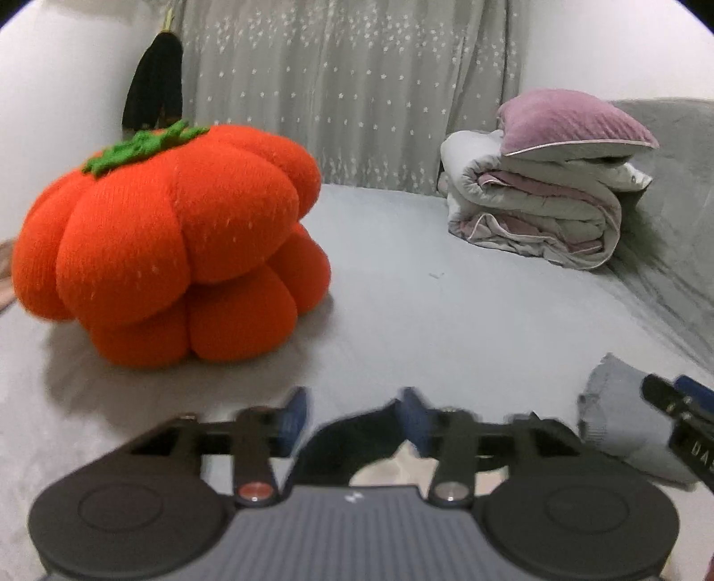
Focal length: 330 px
The distance from the camera to the point at <184, 374> is 311 mm.
In this image, the depth of the point at <467, 309> is roughly 481 mm.
The point at <328, 72> sits 1562 mm from the camera.
